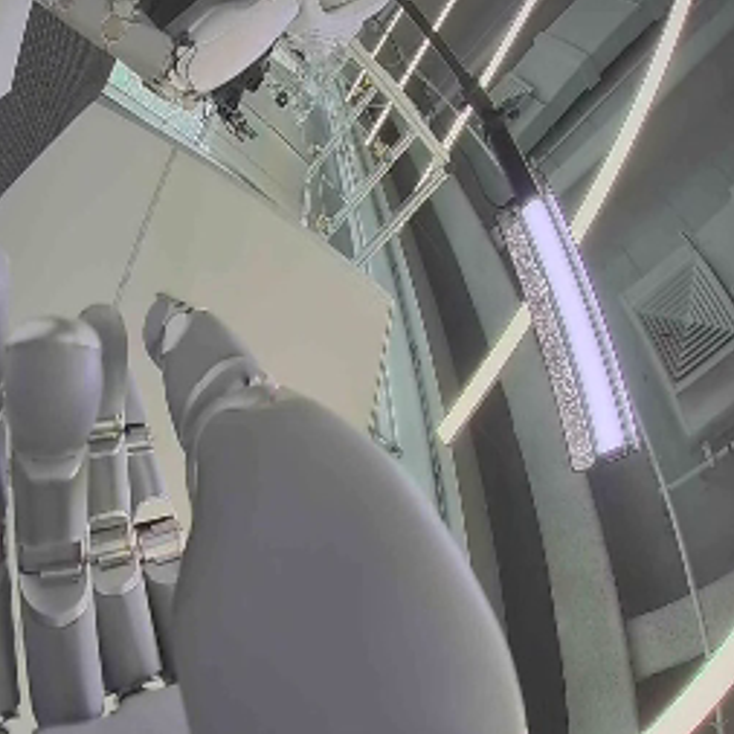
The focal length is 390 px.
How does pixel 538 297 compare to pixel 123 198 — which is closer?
pixel 538 297

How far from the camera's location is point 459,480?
2176 mm

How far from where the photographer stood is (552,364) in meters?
0.620

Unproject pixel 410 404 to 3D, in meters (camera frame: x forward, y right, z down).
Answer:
(2.463, 0.270, 0.183)

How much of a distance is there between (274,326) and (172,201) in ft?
1.397

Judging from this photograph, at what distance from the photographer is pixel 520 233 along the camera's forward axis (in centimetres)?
67.5

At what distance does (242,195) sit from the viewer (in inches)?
45.77

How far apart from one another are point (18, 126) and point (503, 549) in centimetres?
237.5

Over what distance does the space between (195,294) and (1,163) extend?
0.721 m

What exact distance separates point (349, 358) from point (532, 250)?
0.755 meters

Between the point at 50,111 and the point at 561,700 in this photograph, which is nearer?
the point at 50,111

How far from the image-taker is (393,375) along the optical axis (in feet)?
8.444

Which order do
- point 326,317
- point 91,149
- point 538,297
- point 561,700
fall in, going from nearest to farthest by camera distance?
point 538,297 < point 91,149 < point 326,317 < point 561,700

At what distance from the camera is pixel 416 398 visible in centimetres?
245.1

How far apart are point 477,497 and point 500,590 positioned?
0.434 meters

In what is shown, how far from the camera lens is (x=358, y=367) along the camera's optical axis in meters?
1.341

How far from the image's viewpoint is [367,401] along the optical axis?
1341 mm

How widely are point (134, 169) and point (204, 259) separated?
0.304 m

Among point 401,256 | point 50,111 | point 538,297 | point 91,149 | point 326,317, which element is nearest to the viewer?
point 50,111

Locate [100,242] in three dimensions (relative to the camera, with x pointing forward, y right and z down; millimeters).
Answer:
(848, -671, -292)

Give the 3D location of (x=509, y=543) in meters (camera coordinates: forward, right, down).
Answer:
(2.096, 0.831, 0.744)

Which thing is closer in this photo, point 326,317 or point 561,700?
point 326,317

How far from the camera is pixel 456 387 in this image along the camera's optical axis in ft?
8.300
